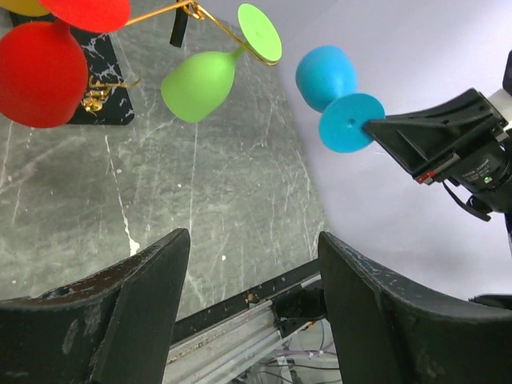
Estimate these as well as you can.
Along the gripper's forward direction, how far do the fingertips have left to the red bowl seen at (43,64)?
Something like 0.176 m.
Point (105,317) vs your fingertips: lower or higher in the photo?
In the photo, point (105,317) appears lower than the fingertips.
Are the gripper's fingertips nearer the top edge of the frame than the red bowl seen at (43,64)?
No.
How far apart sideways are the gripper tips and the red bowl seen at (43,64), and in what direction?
0.188 m to the left, more or less.
